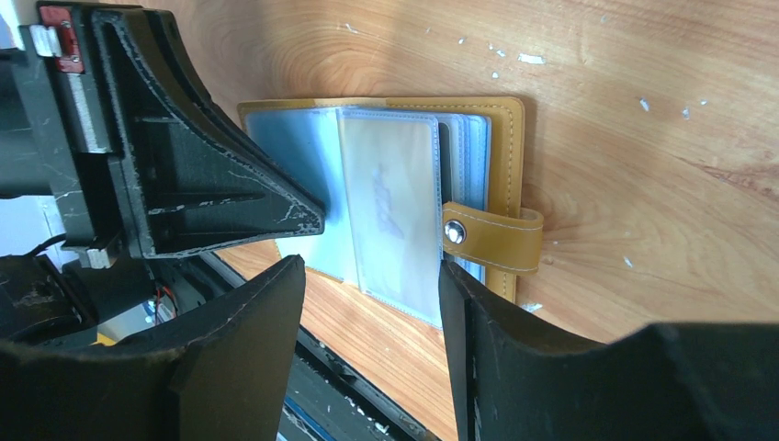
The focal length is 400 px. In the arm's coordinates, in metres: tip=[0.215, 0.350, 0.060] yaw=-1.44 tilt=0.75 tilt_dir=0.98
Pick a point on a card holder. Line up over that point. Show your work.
Card holder: at (507, 254)
Going straight down, the gripper lands at: (416, 233)
Gap right in the image ≈ 0.042 m
Gap up in the image ≈ 0.005 m, ignoring height (the point only appears below the landing spot because of the viewpoint)
Image right, in the arm's axes = (cos(yaw), sin(yaw)) = (cos(-1.44), sin(-1.44)) = (0.130, -0.991)
Image up, in the arm's axes = (-sin(yaw), cos(yaw)) = (0.991, 0.130)
Move = gap right · image right + gap up · image up = 0.042 · (0.130, -0.991) + 0.005 · (0.991, 0.130) = (0.010, -0.041) m
Goal = tip + move = (0.215, 0.350) + (0.010, -0.041) = (0.225, 0.309) m
Length of the move = √(0.010² + (-0.041)²) = 0.042 m
Lined up before the move (within 0.02 m)? 0.042 ≥ 0.02, so no
